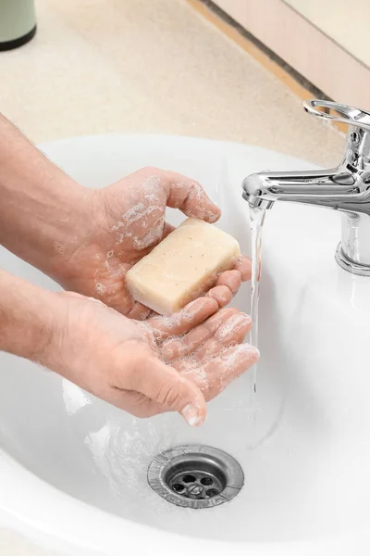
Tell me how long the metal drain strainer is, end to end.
7.2 centimeters
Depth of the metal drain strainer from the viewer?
109.7 centimeters
